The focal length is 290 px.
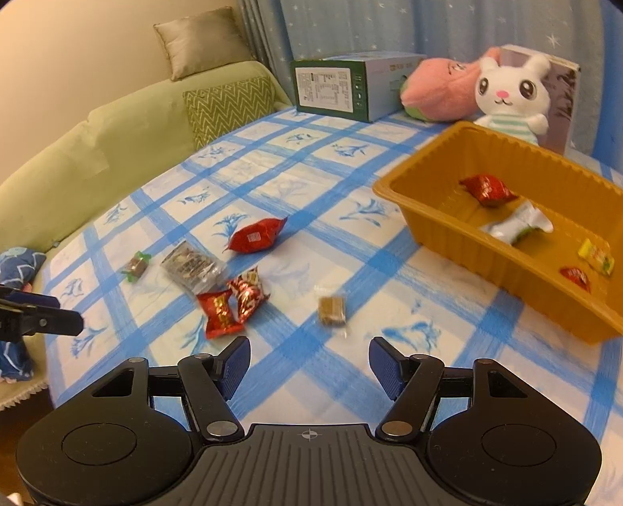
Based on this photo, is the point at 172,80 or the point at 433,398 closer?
the point at 433,398

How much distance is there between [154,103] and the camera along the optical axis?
43.90 inches

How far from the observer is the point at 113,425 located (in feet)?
0.155

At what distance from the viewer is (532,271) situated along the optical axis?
0.164 metres

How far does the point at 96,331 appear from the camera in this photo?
0.850 ft

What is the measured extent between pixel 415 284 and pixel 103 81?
5.507 feet

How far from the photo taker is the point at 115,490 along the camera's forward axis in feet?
0.099

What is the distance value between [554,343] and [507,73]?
0.362 m

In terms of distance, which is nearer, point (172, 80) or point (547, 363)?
point (547, 363)

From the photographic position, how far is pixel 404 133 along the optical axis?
1.587 feet

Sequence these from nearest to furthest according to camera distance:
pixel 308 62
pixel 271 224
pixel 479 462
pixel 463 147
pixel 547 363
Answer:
pixel 479 462, pixel 547 363, pixel 271 224, pixel 463 147, pixel 308 62

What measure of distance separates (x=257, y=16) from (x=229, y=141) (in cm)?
117.7

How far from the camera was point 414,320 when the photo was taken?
223 mm

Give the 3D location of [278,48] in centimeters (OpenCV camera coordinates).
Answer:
(-15.8, -103.0, 124.0)

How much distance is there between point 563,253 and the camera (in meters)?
0.234

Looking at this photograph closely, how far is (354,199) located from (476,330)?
0.682 feet

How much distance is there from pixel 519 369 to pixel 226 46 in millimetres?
1661

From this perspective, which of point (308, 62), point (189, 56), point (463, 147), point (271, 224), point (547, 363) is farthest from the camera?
point (189, 56)

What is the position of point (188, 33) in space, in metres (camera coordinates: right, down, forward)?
(-0.615, -1.125, 1.117)

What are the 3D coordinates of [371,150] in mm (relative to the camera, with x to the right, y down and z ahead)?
(93, -161, 443)

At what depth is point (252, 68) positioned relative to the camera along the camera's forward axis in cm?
128.4

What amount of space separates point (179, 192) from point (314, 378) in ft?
1.244
